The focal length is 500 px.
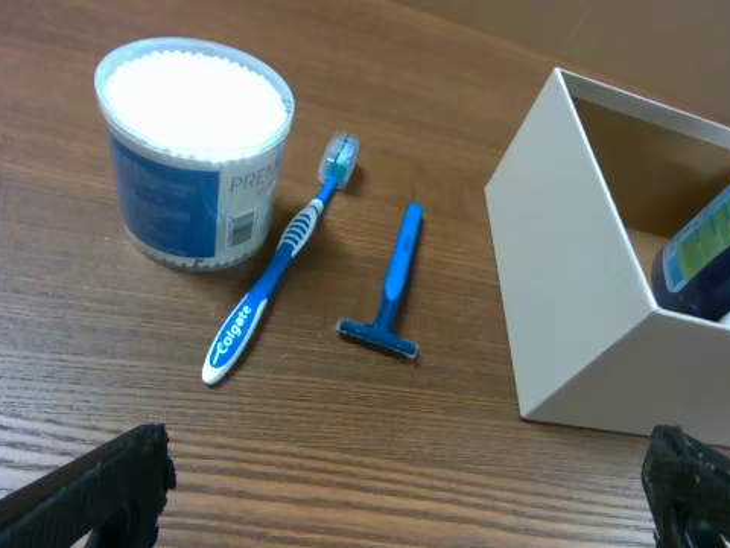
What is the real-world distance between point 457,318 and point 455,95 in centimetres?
25.3

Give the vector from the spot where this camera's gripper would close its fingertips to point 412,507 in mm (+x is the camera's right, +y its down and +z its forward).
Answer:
(13, 66, 115)

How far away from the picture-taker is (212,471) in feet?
0.660

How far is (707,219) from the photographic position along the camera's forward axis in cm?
30.1

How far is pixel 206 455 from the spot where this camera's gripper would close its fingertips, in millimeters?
136

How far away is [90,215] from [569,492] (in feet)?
0.907

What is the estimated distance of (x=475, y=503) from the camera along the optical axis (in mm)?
217

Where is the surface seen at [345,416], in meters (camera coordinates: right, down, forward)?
(-0.008, 0.065, 0.228)

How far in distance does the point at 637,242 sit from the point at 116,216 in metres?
0.363

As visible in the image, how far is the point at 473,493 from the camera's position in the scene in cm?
22.0

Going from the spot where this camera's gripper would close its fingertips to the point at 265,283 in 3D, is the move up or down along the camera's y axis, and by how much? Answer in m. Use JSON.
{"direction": "up", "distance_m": 0.029}

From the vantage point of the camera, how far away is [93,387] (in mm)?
210

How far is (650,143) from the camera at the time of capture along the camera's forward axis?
32.3cm

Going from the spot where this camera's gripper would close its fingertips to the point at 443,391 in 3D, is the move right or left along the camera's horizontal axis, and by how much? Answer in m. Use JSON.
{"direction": "right", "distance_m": 0.032}

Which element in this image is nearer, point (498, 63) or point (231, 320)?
point (231, 320)

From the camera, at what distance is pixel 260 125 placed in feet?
0.719

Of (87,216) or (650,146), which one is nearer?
(87,216)

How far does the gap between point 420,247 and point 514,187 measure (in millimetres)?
72

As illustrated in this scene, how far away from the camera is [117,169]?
21.7cm

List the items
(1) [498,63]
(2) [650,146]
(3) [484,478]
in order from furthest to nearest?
(1) [498,63]
(2) [650,146]
(3) [484,478]

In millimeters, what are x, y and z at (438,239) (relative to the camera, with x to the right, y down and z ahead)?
(48, -22, 318)

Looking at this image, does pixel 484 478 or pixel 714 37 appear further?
pixel 714 37

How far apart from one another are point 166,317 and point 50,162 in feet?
0.384

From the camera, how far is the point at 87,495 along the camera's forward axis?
76mm

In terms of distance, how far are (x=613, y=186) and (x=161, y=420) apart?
330 millimetres

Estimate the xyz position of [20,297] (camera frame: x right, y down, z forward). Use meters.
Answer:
(-0.149, 0.010, 0.227)

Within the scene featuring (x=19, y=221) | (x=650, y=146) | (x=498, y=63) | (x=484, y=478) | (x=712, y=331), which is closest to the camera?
(x=712, y=331)
